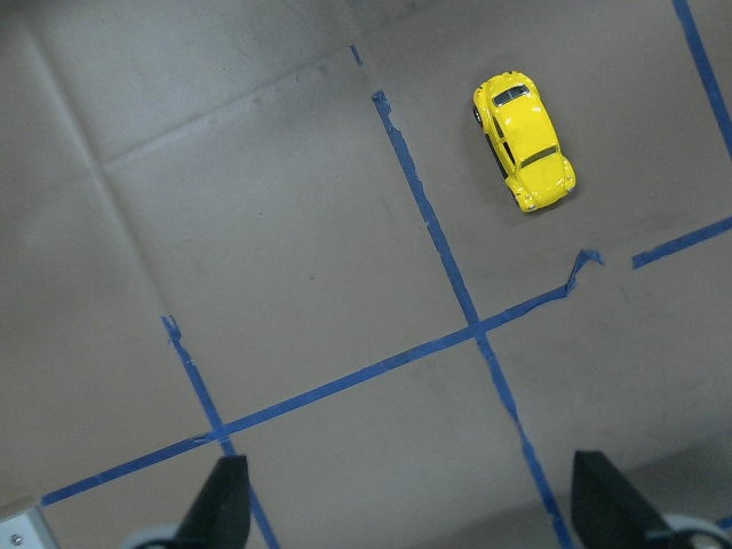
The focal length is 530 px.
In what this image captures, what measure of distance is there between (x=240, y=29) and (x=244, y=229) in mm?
151

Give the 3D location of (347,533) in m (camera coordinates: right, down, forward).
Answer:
(-0.021, 0.209, 0.419)

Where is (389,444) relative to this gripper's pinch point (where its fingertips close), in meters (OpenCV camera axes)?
(0.002, 0.076, 0.254)

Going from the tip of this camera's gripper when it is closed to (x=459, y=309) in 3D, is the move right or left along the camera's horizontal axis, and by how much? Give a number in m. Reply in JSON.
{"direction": "right", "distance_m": 0.055}

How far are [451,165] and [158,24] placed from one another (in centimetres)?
24.7

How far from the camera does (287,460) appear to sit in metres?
0.417

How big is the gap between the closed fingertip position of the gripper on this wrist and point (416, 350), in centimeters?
25.1

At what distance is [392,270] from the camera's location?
40.6 cm

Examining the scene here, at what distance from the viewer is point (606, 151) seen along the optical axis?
39.7 cm

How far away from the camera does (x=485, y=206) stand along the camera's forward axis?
402 mm

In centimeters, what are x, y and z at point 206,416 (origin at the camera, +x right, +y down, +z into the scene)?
(-13.1, 11.5, 41.7)

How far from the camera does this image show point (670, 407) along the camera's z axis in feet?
1.331

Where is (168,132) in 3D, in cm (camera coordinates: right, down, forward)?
(-15.7, -10.6, 40.5)

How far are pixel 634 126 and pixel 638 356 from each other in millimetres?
174

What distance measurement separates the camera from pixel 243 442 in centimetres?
41.7

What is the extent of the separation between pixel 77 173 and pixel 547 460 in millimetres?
428

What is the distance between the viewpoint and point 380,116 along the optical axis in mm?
400

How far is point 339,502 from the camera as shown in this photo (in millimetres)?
417

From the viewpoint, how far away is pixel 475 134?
0.399 meters

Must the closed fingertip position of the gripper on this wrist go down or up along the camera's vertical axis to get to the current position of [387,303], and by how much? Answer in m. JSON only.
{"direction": "up", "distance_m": 0.035}

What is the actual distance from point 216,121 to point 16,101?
0.519 feet

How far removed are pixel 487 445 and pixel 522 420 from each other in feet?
0.109
